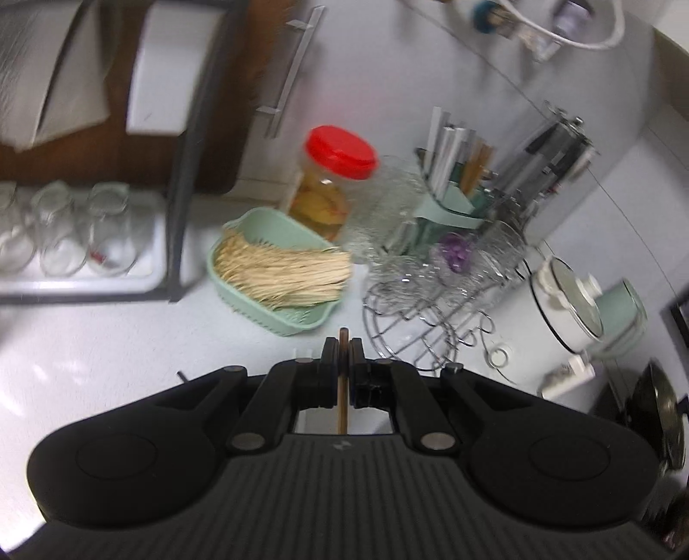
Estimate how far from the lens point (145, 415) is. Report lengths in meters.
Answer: Roughly 0.061 meters.
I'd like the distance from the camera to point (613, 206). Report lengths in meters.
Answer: Roughly 0.786 meters.
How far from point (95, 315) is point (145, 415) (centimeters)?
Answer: Roughly 28.5 centimeters.
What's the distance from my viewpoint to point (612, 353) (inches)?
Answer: Roughly 22.9 inches.
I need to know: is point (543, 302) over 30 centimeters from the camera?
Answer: Yes.
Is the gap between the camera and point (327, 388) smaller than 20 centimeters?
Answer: Yes.
